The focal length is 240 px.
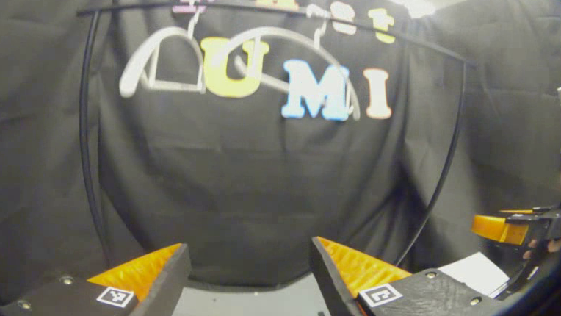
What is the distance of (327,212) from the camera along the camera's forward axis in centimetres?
123.6

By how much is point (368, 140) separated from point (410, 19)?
104.7 centimetres

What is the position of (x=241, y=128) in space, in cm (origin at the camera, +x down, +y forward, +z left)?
(-15.3, 105.3, 17.5)

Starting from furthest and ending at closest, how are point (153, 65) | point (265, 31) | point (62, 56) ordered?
point (265, 31)
point (153, 65)
point (62, 56)

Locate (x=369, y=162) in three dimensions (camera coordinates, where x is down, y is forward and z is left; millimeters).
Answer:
(38, 1276, -510)

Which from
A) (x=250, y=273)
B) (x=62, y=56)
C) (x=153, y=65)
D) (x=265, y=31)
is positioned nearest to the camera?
(x=62, y=56)

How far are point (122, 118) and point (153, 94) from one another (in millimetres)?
199

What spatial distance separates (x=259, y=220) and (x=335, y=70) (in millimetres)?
945

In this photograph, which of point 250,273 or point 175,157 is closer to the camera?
point 175,157

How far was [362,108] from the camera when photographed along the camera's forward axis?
1203mm

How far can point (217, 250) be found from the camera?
3.560 feet

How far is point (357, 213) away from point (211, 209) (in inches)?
32.91

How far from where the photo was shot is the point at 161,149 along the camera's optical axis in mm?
956

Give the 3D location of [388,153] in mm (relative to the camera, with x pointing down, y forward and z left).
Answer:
(-13, 1302, -650)

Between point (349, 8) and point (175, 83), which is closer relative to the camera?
point (175, 83)

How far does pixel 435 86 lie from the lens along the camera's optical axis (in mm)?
1062

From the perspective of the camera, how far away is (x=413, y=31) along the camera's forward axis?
1.175 m

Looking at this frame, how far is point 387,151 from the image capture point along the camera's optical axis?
4.259 ft

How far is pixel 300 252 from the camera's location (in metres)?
1.221

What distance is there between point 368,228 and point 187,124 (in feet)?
4.136

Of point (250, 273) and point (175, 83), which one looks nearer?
point (175, 83)

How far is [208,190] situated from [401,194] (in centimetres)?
113.1

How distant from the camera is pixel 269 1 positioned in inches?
38.51
